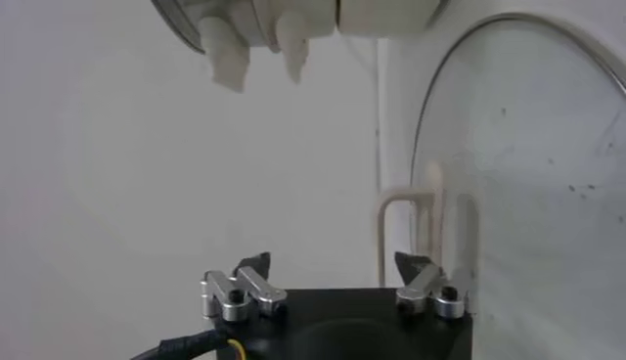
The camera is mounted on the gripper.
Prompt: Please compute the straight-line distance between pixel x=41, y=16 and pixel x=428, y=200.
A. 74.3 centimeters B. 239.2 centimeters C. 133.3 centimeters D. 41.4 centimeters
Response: A

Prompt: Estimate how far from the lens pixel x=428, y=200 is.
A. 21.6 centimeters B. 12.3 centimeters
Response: A

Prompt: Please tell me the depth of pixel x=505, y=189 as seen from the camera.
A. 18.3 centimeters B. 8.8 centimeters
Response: A

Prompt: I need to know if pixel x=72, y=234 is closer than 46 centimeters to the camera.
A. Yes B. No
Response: B

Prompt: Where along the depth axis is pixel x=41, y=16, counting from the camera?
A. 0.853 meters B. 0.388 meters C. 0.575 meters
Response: C

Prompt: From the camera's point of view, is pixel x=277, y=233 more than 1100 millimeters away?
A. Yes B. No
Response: B

